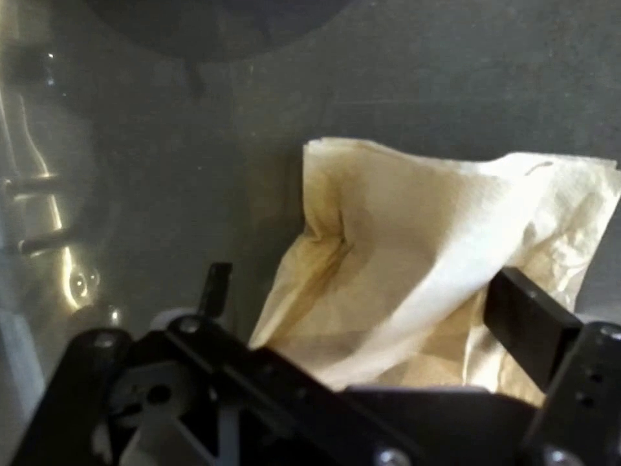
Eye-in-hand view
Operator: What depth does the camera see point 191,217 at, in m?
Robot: 0.182 meters
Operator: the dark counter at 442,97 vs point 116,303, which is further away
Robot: point 116,303
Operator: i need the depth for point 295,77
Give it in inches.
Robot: 6.5 inches
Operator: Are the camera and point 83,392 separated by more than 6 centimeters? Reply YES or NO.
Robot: YES
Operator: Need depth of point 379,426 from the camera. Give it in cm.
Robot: 7.6 centimeters
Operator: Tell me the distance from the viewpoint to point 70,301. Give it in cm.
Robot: 20.0 centimeters
